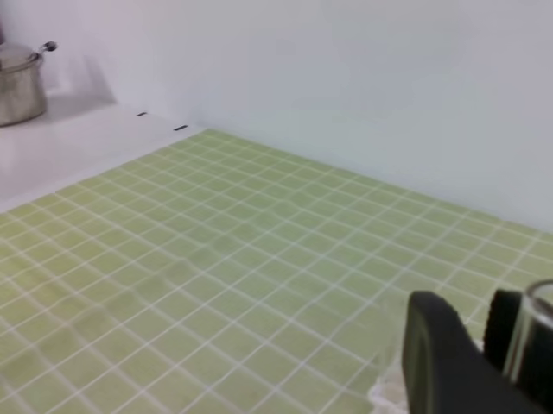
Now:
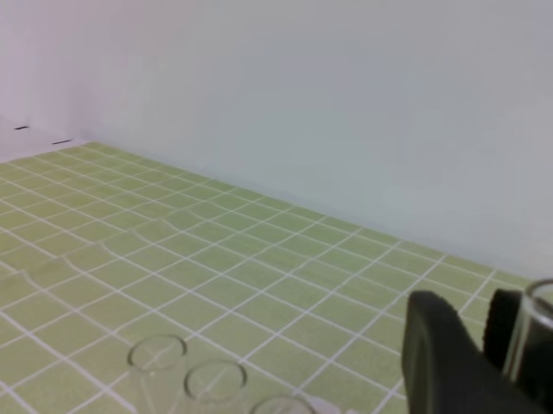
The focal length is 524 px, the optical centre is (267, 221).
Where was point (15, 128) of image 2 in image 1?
[137, 115]
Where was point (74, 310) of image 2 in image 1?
[253, 272]
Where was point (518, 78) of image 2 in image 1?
out of view
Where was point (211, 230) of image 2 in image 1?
[324, 208]
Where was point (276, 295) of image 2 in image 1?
[383, 258]
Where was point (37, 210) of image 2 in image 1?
[194, 196]
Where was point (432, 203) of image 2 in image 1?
[494, 183]
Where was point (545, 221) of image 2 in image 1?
out of view
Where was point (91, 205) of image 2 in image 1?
[230, 190]
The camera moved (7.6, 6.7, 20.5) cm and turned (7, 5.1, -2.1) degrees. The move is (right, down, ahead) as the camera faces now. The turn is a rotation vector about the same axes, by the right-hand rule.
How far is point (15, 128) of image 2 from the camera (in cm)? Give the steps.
Same point in image 1: (137, 115)
Lens distortion: small
Without the rotation = (137, 115) rotated by (-7, -5.1, 2.1) degrees = (92, 173)
Disparity in x = 92 - 15 = 77 px
Pixels from centre = 92 - 267 = -175 px
Depth = (focal length * move right - pixels from centre * move ahead) / disparity = (524 * 7.6 - (-175) * 20.5) / 77 = (3982.4 - (-3587.5)) / 77 = 7569.9 / 77 = 98.3 cm
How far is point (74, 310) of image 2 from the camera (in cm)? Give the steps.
Same point in image 1: (253, 272)
Lens distortion: small
Without the rotation = (253, 272) rotated by (-7, -5.1, 2.1) degrees = (202, 337)
Disparity in x = 202 - 74 = 128 px
Pixels from centre = 202 - 267 = -65 px
Depth = (focal length * move right - pixels from centre * move ahead) / disparity = (524 * 7.6 - (-65) * 20.5) / 128 = (3982.4 - (-1332.5)) / 128 = 5314.9 / 128 = 41.5 cm
